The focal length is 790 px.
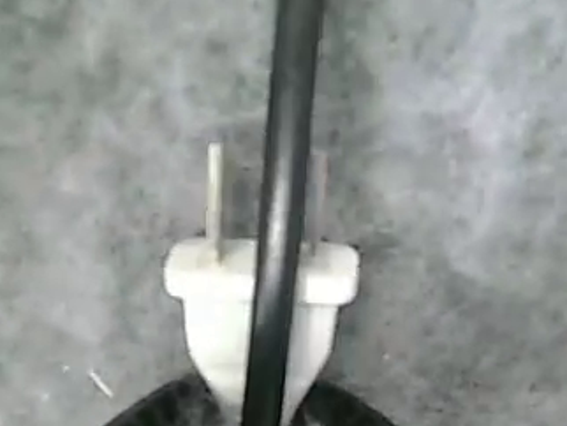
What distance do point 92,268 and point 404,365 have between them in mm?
46

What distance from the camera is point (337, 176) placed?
10.3 cm

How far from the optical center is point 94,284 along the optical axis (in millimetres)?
109

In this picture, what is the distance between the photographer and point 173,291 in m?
0.104

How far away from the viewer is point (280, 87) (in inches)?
3.64

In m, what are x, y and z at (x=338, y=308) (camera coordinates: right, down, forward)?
(0.008, 0.013, 0.109)

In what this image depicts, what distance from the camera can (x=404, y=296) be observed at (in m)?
0.109

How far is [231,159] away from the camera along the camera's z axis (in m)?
0.103

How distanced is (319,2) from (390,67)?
0.042 ft

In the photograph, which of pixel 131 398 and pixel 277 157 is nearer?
pixel 277 157

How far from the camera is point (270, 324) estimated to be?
9.8 centimetres

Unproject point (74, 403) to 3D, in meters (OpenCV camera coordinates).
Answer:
(-0.031, 0.028, 0.116)

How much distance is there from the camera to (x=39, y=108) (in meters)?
0.101

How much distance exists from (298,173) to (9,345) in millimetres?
50

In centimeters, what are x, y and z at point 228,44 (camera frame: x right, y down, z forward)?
(-0.7, -2.0, 9.8)

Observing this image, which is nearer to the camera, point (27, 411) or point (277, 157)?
point (277, 157)

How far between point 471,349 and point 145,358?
0.046 m

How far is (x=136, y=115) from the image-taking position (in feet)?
0.332

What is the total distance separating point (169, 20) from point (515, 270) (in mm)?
55

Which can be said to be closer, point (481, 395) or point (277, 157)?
point (277, 157)

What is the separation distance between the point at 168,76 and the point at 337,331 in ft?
0.135
